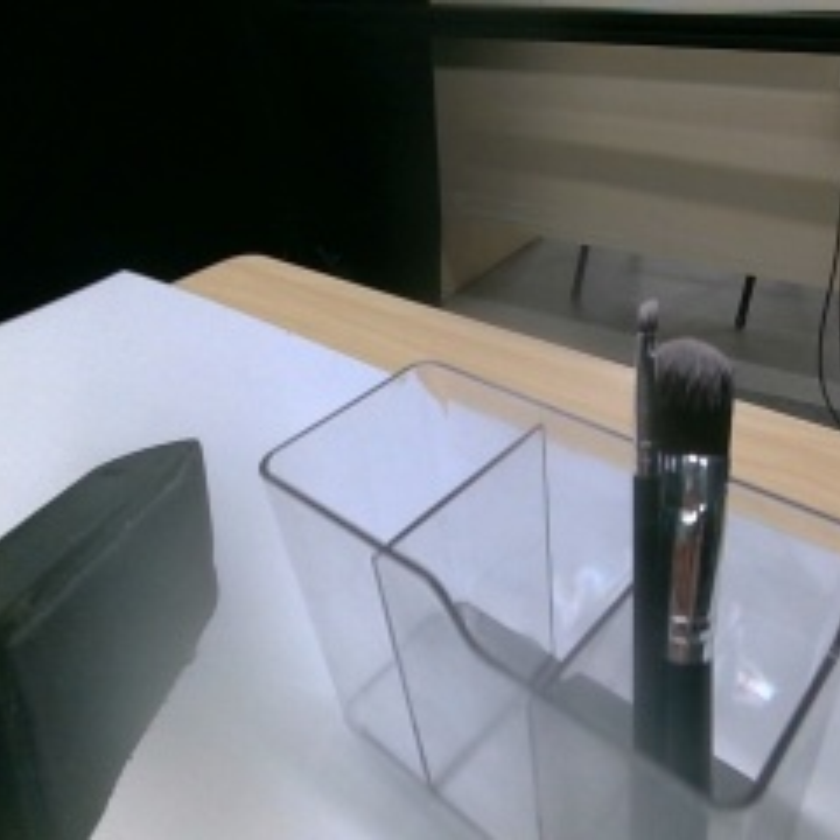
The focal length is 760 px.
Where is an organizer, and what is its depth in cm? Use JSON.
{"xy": [463, 488], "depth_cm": 17.8}
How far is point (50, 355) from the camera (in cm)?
45.4
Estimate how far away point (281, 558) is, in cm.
29.9
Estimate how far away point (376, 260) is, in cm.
145.1
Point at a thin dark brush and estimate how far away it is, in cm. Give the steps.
Pixel: (691, 411)
Endpoints: (690, 453), (696, 341)
Span in pixels = sqrt((696 - 690)^2 + (453 - 341)^2) = 112 px
True span ≈ 2.4 cm
Distance = focal length * true span / span in pixels = 760 * 2.4 / 112 = 16.3 cm
